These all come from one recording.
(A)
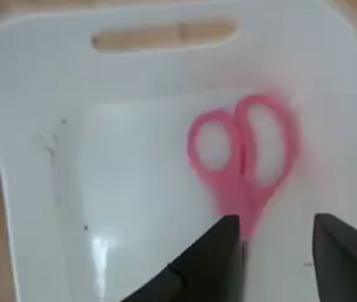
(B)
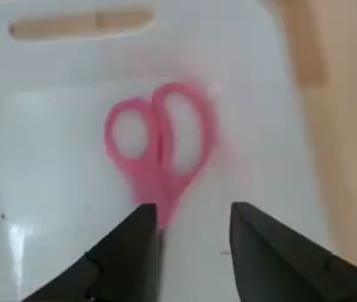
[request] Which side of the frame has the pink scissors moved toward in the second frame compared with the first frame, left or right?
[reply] left
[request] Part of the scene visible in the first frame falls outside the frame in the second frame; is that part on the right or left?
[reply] left
